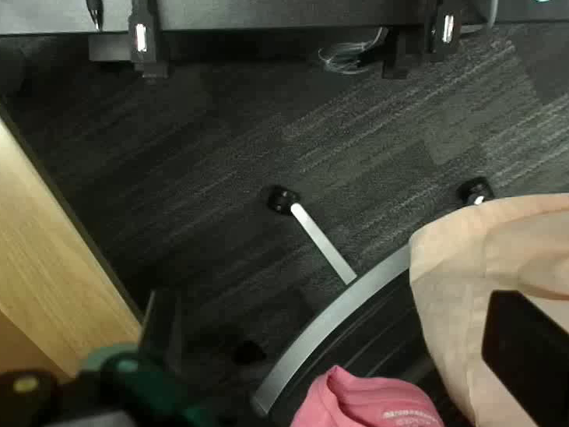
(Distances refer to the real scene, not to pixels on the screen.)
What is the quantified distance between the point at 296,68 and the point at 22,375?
1.244 meters

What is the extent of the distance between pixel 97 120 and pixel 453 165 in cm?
82.5

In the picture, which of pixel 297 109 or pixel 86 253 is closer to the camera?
pixel 86 253

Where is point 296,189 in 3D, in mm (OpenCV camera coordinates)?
(25, -55, 1336)

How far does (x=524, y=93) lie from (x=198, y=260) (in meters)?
0.840

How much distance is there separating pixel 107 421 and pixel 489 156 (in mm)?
1388

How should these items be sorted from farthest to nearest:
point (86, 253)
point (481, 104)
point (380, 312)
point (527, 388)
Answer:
1. point (481, 104)
2. point (380, 312)
3. point (86, 253)
4. point (527, 388)

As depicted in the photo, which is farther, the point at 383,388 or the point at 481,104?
the point at 481,104

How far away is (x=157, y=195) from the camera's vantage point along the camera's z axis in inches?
51.12

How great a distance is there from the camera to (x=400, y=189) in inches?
53.99

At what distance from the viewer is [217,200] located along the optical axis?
1317 millimetres

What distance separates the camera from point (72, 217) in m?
0.558

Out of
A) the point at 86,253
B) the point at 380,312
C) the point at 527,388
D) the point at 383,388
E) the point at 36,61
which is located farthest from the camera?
the point at 36,61

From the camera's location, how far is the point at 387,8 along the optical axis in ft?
1.552

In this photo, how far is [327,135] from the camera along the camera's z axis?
4.354ft

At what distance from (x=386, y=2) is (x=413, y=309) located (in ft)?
1.550

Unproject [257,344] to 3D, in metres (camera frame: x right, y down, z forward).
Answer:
(-0.067, 0.319, 1.378)

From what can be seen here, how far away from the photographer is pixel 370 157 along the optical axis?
1349 millimetres

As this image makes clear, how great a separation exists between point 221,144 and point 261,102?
13.1 centimetres

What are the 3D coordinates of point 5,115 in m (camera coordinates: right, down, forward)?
(-0.271, -0.095, 0.534)

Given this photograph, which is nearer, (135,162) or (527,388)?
(527,388)

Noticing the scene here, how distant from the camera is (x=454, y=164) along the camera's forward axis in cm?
137.9

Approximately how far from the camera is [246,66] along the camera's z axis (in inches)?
50.34
